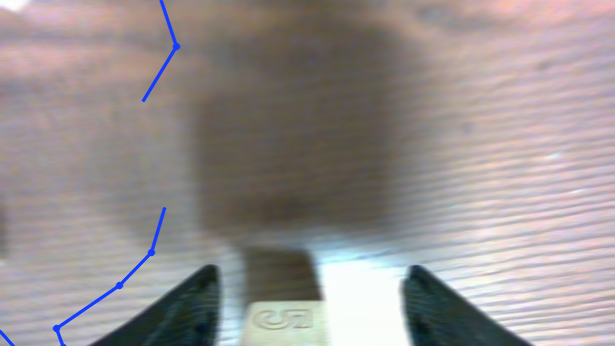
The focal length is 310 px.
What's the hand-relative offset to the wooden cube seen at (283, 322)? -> Head 0.8 centimeters to the left, 2.3 centimeters down and 0.4 centimeters forward.
